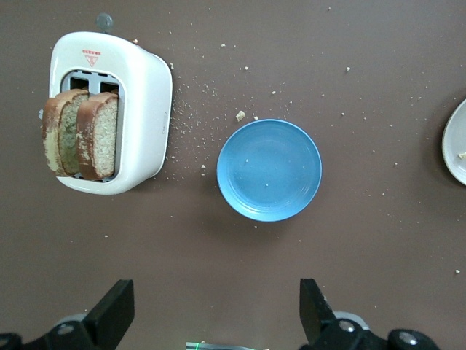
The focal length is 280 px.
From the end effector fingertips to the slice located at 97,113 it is 25.9 centimetres.
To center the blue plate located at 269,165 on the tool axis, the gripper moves 7.6 centimetres right and 5.2 centimetres up.
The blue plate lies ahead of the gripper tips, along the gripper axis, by 39.0 centimetres.
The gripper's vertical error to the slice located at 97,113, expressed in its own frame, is 12.3 centimetres up.
